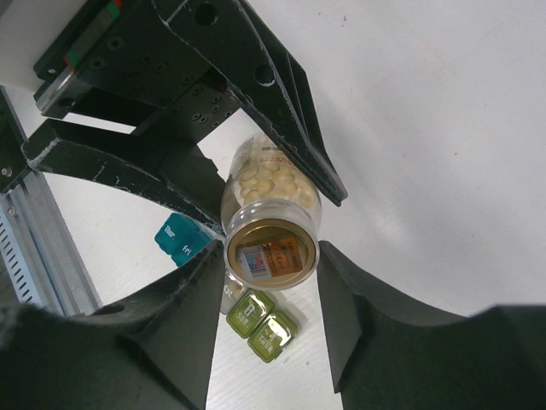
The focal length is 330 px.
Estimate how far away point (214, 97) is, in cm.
17.4
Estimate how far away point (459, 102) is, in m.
0.285
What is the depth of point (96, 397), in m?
0.048
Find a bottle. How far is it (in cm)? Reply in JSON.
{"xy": [271, 208], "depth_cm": 13.2}
